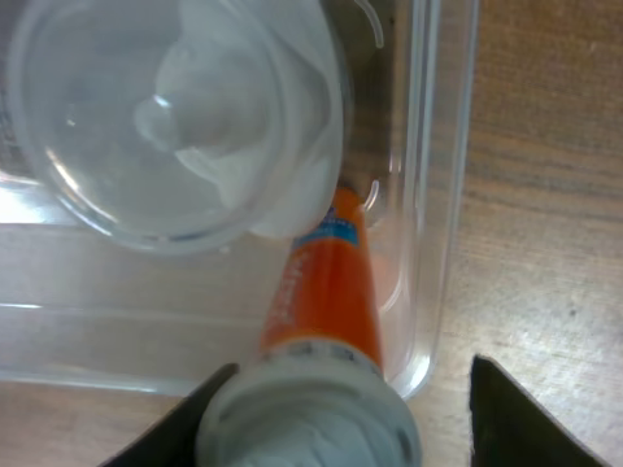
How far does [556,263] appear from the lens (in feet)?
0.613

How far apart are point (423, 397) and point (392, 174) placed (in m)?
0.125

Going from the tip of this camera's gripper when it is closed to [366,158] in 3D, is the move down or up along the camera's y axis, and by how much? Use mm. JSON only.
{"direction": "up", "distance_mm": 68}

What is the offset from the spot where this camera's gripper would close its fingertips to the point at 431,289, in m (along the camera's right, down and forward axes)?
(0.052, -0.007, 0.108)

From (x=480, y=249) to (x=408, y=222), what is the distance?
0.119 ft

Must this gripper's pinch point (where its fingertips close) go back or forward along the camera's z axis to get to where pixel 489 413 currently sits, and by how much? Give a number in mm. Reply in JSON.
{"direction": "back", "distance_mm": 18}

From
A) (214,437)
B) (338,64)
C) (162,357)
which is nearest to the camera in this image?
(214,437)

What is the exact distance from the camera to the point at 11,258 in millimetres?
241

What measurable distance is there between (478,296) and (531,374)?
2.12 inches

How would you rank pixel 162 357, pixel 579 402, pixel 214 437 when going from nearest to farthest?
pixel 214 437 → pixel 579 402 → pixel 162 357

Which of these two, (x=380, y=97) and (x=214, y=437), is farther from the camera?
(x=380, y=97)

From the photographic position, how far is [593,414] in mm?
211

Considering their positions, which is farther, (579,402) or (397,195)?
(579,402)

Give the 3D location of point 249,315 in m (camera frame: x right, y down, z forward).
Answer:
(-0.032, 0.044, 0.227)

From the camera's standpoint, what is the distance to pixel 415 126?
17.7 cm

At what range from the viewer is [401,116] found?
0.177 m

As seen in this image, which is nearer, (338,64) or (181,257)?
(338,64)

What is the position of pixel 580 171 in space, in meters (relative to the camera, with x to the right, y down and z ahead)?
(0.115, -0.026, 0.171)

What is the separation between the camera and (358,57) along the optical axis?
0.172 m

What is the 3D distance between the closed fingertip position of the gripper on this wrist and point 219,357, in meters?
0.160

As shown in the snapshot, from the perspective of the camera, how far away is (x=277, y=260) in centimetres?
21.2

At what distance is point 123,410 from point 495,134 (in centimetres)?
26.4

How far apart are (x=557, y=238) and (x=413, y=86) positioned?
0.309ft

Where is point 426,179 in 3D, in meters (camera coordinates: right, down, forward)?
(0.051, -0.024, 0.184)

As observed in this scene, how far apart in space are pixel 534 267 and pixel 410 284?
58mm

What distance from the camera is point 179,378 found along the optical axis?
25.0 centimetres

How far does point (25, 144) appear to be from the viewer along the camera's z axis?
0.214m
